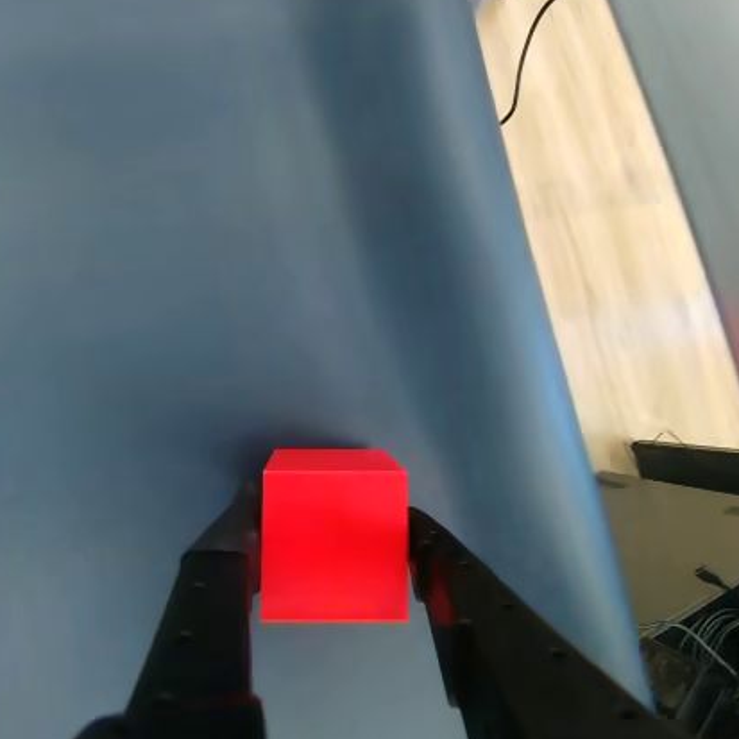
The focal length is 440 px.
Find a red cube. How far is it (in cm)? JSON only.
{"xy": [333, 518], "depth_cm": 11.7}
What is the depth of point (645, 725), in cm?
6.0
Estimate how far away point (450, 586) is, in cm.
9.2
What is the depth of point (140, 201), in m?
0.152
